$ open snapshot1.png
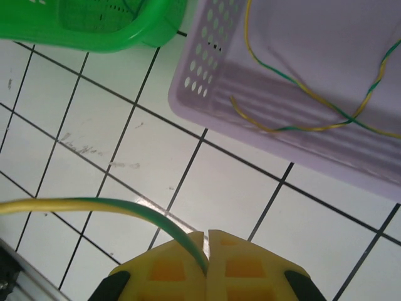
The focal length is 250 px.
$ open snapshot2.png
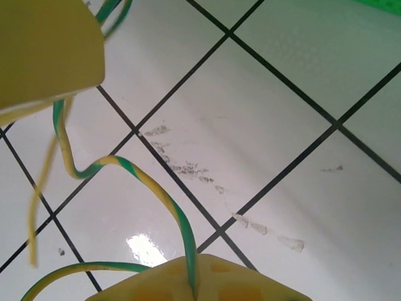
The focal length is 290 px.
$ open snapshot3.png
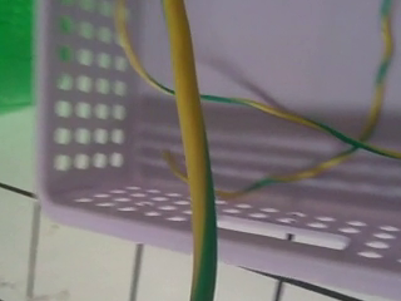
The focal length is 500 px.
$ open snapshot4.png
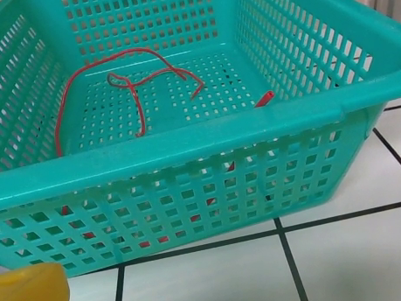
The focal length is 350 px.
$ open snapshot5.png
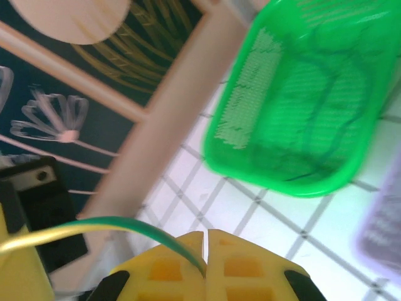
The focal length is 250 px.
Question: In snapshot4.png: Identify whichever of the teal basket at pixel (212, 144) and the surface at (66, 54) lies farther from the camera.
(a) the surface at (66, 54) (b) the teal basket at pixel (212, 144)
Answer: a

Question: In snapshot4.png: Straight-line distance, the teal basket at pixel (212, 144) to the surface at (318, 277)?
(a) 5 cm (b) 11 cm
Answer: b

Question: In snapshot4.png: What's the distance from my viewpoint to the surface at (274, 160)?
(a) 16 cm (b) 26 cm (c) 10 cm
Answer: a

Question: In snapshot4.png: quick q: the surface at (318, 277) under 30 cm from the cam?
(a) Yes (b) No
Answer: a

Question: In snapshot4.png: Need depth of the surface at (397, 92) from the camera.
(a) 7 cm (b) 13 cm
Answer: b

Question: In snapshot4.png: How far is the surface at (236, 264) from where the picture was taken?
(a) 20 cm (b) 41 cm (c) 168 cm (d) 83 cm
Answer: a

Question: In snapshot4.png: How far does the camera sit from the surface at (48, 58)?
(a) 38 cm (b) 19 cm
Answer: a

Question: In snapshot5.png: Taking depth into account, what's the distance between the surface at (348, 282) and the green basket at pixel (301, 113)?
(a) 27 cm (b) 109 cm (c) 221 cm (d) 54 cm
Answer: a

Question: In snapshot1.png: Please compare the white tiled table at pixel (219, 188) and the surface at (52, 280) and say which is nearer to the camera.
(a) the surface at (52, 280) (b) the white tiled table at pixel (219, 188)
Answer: b

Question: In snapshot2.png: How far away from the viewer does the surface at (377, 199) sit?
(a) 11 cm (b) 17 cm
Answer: b

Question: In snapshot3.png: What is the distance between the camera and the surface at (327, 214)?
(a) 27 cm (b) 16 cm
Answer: a

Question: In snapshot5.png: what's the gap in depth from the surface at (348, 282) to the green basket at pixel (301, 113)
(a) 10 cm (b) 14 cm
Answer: b

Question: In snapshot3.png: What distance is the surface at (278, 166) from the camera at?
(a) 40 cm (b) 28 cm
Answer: b

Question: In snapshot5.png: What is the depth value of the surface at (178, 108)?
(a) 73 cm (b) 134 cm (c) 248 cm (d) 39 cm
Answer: a

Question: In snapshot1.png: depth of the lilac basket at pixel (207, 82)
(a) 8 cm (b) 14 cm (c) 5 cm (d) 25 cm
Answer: d

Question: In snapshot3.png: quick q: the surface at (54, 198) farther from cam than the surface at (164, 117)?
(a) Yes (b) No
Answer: b

